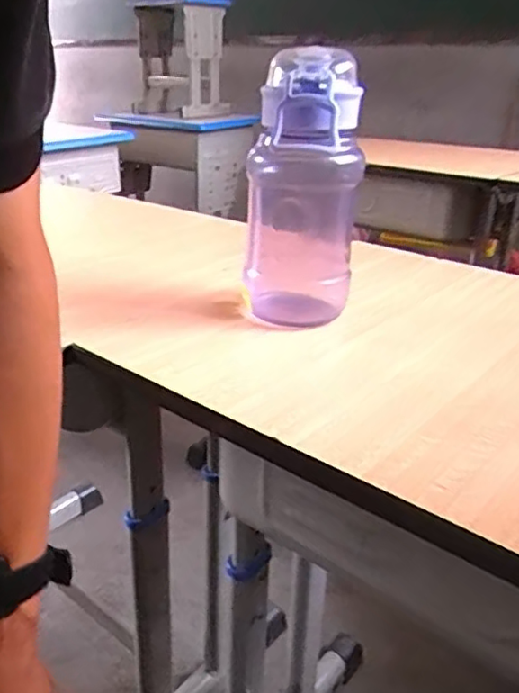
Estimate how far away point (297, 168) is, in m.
0.497
